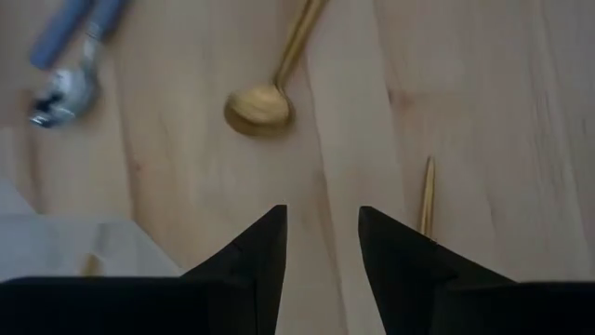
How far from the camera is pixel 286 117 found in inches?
7.21

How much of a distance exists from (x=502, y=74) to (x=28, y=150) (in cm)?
33.2

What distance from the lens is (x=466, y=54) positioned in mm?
181

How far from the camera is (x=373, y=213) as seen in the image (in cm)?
9.8

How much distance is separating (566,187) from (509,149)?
37mm

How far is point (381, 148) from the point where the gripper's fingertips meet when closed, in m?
0.093

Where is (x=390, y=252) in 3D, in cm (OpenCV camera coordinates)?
(2.4, 2.1, 7.8)

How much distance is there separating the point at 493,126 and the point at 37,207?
318 mm

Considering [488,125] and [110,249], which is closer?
[488,125]

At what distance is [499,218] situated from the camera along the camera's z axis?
0.577 ft

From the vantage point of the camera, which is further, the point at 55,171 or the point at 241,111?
the point at 55,171

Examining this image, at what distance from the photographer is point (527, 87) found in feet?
0.576

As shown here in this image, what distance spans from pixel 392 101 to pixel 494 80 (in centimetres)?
6.0

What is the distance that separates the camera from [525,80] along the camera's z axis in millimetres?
176

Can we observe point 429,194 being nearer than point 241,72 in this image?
Yes

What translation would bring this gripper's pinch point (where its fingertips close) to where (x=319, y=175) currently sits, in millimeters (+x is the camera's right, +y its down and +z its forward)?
(2, -16, 82)

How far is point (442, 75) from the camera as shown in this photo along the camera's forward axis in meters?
0.183

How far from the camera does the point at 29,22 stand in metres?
0.229

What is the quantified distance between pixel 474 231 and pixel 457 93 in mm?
83

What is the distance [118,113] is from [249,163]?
105 millimetres

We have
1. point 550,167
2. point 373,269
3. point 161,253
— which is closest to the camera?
point 373,269

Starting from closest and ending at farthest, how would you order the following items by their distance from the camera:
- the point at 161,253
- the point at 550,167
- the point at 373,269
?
the point at 373,269, the point at 550,167, the point at 161,253

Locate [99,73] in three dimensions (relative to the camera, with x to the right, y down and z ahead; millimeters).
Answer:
(-147, -71, 218)

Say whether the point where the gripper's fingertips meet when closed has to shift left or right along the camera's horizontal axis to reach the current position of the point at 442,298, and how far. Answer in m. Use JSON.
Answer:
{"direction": "right", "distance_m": 0.017}

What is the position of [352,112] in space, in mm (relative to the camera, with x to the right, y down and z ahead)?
(34, -37, 190)

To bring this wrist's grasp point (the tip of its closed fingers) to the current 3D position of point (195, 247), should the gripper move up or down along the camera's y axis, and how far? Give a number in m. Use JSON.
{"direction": "down", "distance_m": 0.033}

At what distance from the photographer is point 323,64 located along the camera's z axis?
0.635ft
